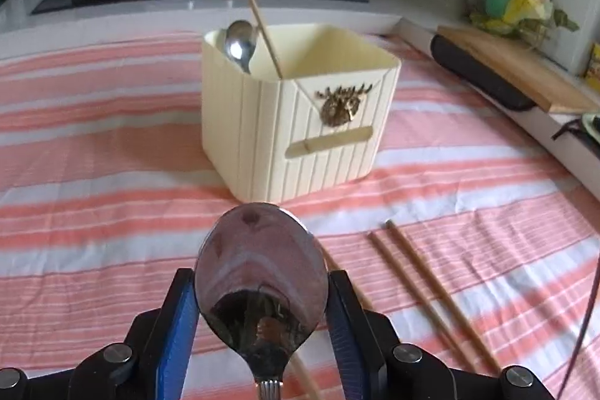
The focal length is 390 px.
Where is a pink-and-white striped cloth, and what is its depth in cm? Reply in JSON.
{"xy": [45, 169], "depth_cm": 35.5}
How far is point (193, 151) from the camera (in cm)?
40.3
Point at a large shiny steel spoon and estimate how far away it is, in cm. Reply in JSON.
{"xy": [261, 275], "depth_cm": 10.9}
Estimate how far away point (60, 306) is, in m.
0.247
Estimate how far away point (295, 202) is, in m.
0.356
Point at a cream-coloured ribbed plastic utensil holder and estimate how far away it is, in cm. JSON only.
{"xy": [301, 119], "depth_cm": 30.2}
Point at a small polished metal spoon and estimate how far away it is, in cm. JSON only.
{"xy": [240, 43], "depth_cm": 35.8}
